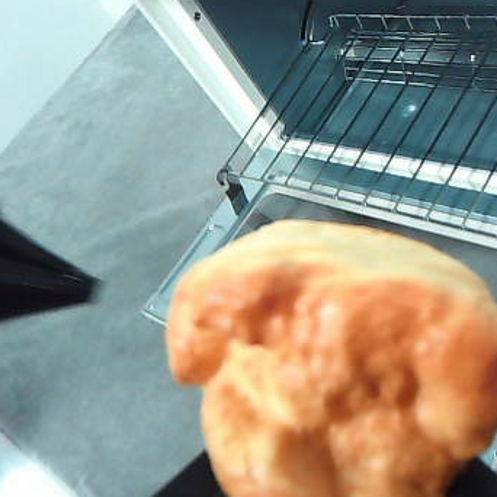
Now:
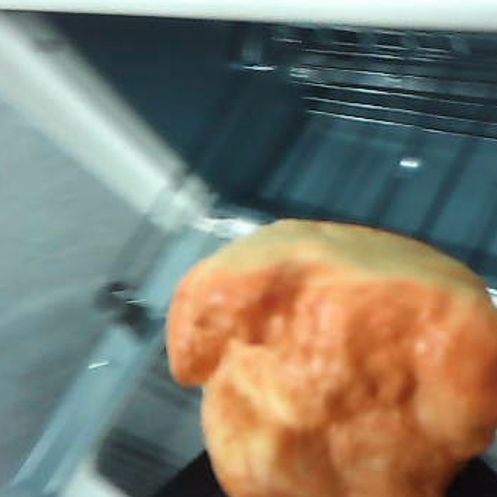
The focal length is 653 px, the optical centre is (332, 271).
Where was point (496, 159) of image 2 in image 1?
[469, 101]
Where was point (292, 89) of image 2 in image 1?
[338, 62]
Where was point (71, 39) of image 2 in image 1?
[209, 16]
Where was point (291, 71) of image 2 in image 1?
[336, 49]
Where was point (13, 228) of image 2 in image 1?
[130, 169]
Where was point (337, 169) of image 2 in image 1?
[367, 112]
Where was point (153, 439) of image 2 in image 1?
hidden
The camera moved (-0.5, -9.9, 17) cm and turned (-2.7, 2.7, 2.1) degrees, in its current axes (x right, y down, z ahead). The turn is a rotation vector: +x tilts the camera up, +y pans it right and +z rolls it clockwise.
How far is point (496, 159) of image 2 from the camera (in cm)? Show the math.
Match in image 1: (469, 101)
Lens distortion: small
Corrected for the turn = (469, 101) rotated by (2.7, -2.7, -2.1) degrees = (432, 65)
Disparity in y = 65 - 159 = -94 px
Pixels from centre = 65 - 271 = -206 px
Depth = (focal length × move down - pixels from centre × move ahead) / disparity = (653 × (-9.9) - (-206) × 17) / (-94) = (-6464.7 - (-3502)) / (-94) = -2962.7 / (-94) = 31.5 cm
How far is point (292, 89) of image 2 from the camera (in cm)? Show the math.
Match in image 1: (338, 62)
Lens distortion: small
Corrected for the turn = (338, 62) rotated by (2.7, -2.7, -2.1) degrees = (299, 28)
Disparity in y = 28 - 89 = -61 px
Pixels from centre = 28 - 271 = -243 px
Depth = (focal length × move down - pixels from centre × move ahead) / disparity = (653 × (-9.9) - (-243) × 17) / (-61) = (-6464.7 - (-4131)) / (-61) = -2333.7 / (-61) = 38.3 cm
